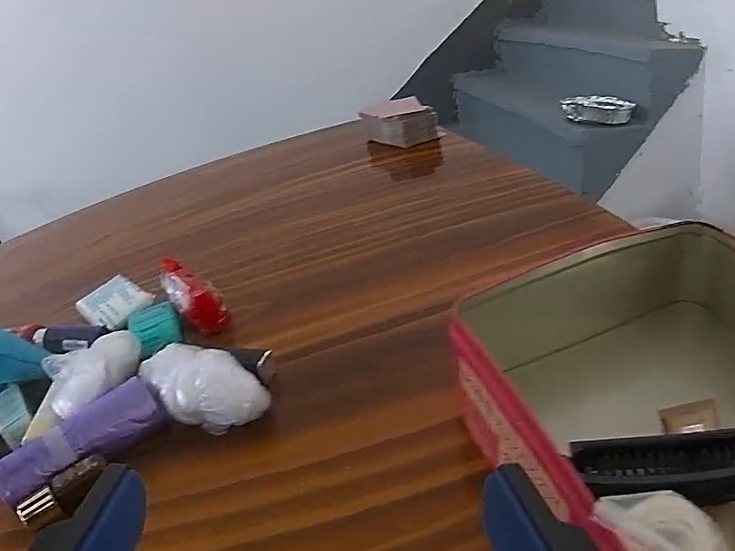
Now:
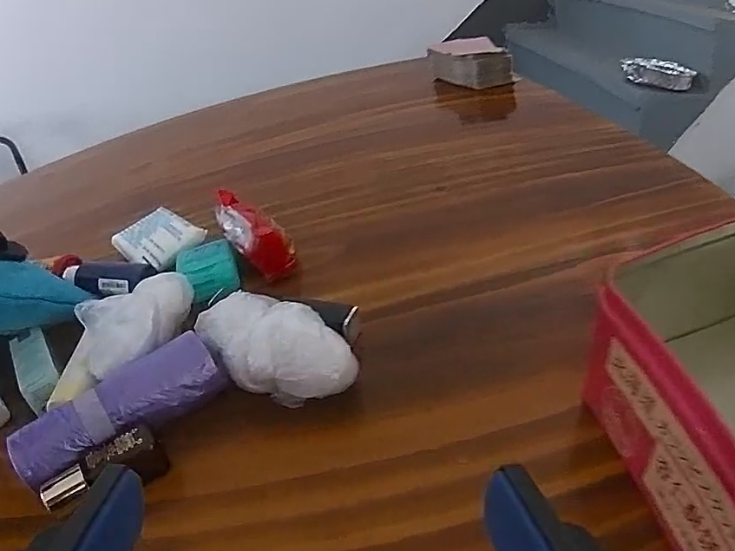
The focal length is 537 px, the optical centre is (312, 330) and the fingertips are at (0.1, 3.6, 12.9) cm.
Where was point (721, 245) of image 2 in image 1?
[580, 269]
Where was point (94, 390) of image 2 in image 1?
[58, 427]
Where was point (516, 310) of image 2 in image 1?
[409, 342]
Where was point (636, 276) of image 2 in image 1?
[488, 306]
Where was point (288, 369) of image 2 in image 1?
[209, 403]
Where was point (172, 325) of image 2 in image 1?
[122, 373]
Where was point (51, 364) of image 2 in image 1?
[25, 410]
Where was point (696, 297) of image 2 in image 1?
[564, 317]
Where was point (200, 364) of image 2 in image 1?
[143, 402]
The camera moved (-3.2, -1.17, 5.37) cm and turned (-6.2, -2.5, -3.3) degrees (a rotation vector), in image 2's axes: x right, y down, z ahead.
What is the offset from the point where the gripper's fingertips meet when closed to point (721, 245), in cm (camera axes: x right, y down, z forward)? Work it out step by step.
In image 1: (580, 269)
Lens distortion: too large to triangulate
Estimated depth ≈ 18.7 cm
Right of the camera ≈ 18.4 cm
Down from the camera ≈ -3.9 cm
From the fingertips = (right, down, depth) - fingertips = (18.4, -3.9, 18.7) - (0.1, 3.6, 12.9) = (18.3, -7.5, 5.8) cm
Between the fingers? no
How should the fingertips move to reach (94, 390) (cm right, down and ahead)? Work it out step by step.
In image 1: (58, 427)
Lens distortion: too large to triangulate
Estimated depth ≈ 23.3 cm
Right of the camera ≈ -10.1 cm
Down from the camera ≈ 2.8 cm
From the fingertips = (right, down, depth) - fingertips = (-10.1, 2.8, 23.3) - (0.1, 3.6, 12.9) = (-10.2, -0.8, 10.4) cm
Between the fingers? no
